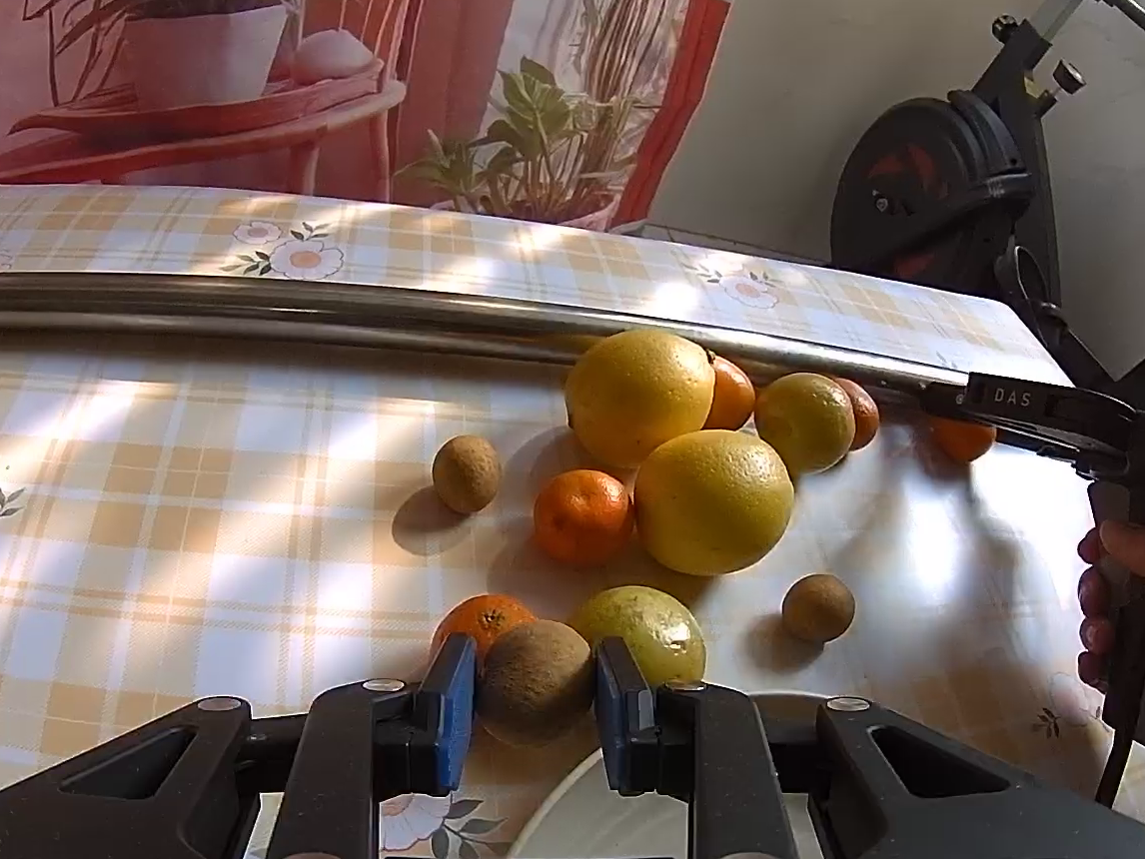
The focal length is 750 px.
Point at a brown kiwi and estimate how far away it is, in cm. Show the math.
Location: (536, 680)
Edge pixels: (534, 618), (534, 744)
Size in the image = 744 - 618 = 126 px
True size ≈ 2.4 cm
Depth = focal length * true size / size in the image = 750 * 2.4 / 126 = 14.3 cm
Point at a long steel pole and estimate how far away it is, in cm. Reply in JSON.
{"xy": [244, 303], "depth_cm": 29.8}
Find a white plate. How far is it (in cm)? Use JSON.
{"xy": [605, 816], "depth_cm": 19.9}
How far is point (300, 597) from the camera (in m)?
0.238
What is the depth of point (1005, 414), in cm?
29.7
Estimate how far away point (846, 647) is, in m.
0.275
